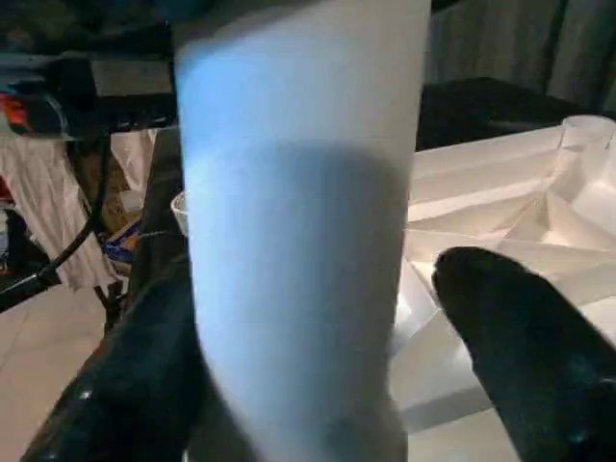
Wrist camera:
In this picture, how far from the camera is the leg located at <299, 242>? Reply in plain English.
About 5.8 centimeters.
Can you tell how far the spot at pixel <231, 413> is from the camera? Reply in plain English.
Roughly 6.9 centimeters.
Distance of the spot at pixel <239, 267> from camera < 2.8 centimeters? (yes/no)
No.
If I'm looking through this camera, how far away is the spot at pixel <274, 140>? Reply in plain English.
About 5.4 centimeters.
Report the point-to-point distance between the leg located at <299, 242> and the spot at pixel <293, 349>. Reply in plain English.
It's about 1.9 centimeters.
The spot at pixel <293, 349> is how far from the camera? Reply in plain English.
6.3 centimeters or so.
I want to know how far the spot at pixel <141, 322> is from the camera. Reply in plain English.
Looks like 6.7 centimeters.
